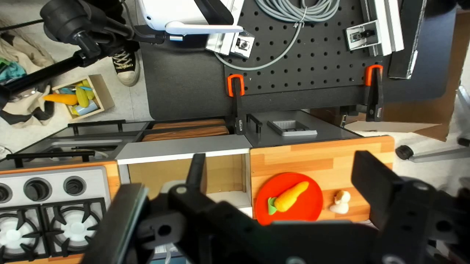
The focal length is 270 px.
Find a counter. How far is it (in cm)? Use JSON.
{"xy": [330, 157], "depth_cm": 73.9}
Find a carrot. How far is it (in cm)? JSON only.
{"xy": [292, 197], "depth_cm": 72.6}
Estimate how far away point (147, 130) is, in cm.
100.1
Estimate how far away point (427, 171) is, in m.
1.471
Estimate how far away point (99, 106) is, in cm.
105.1
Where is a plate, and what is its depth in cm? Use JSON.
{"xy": [312, 209], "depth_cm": 75.4}
